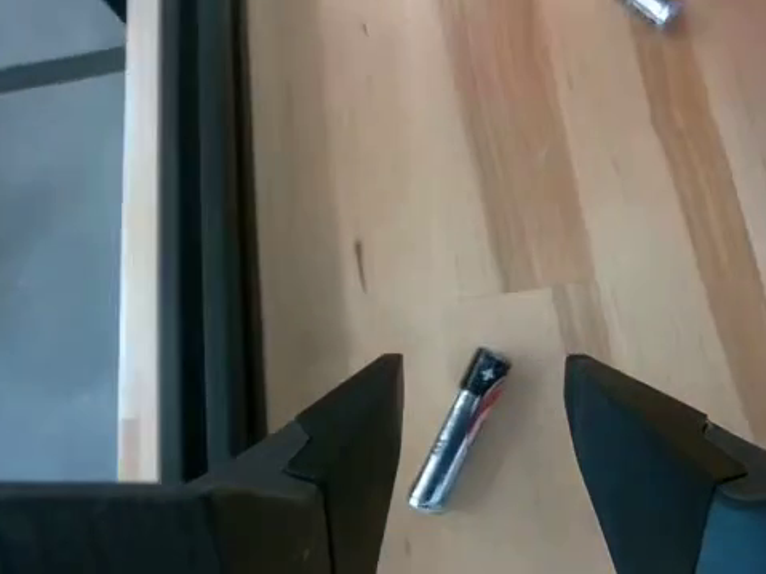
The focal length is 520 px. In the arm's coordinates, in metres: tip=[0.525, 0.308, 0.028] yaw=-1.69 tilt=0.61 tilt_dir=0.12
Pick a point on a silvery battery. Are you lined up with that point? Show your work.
Silvery battery: pixel (458, 434)
Where the gripper would land if lowered straight down: (500, 387)
Offset right in the picture ≈ -0.012 m
Offset up in the picture ≈ -0.011 m
Picture right, in the arm's axes = (cos(yaw), sin(yaw)) = (cos(-1.69), sin(-1.69)) = (-0.119, -0.993)
Picture up, in the arm's axes = (-sin(yaw), cos(yaw)) = (0.993, -0.119)
Move = offset right * picture right + offset up * picture up = -0.012 * (-0.119, -0.993) + (-0.011) * (0.993, -0.119) = (-0.009, 0.013) m
Target = tip + move = (0.525, 0.308) + (-0.009, 0.013) = (0.516, 0.321) m
Distance to move = sqrt((-0.009)^2 + 0.013^2) = 0.016 m
Lined up (within 0.02 m)? 0.016 < 0.02, so yes
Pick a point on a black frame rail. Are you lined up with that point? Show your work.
Black frame rail: pixel (200, 239)
Where the gripper would land if lowered straight down: (500, 387)
Offset right in the picture ≈ -0.083 m
Offset up in the picture ≈ 0.042 m
Picture right, in the arm's axes = (cos(yaw), sin(yaw)) = (cos(-1.69), sin(-1.69)) = (-0.119, -0.993)
Picture up, in the arm's axes = (-sin(yaw), cos(yaw)) = (0.993, -0.119)
Move = offset right * picture right + offset up * picture up = -0.083 * (-0.119, -0.993) + 0.042 * (0.993, -0.119) = (0.052, 0.077) m
Target = tip + move = (0.525, 0.308) + (0.052, 0.077) = (0.577, 0.385) m
Distance to move = sqrt(0.052^2 + 0.077^2) = 0.093 m
Lined up (within 0.02 m)? 0.093 >= 0.02, so no
